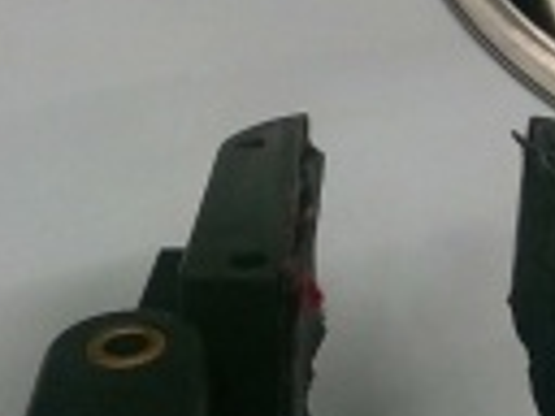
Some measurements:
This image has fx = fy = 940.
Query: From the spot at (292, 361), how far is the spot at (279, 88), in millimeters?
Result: 92 mm
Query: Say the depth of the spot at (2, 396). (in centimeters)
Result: 12.3 cm
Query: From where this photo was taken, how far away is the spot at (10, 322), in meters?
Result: 0.129 m
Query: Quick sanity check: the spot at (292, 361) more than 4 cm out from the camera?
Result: yes
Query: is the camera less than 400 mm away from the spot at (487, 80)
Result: yes
